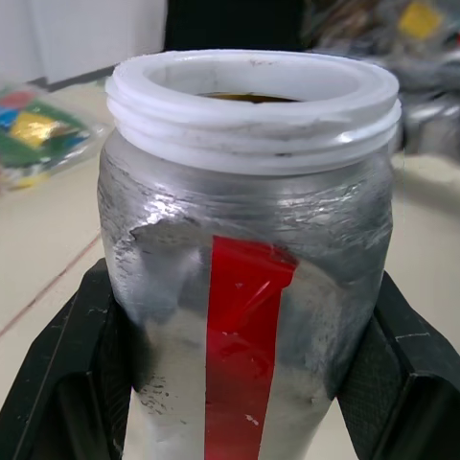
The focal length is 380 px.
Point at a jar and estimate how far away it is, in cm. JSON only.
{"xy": [244, 211], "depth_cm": 5.4}
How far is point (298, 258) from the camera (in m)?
0.055
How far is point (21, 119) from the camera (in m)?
0.416
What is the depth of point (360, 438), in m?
0.069
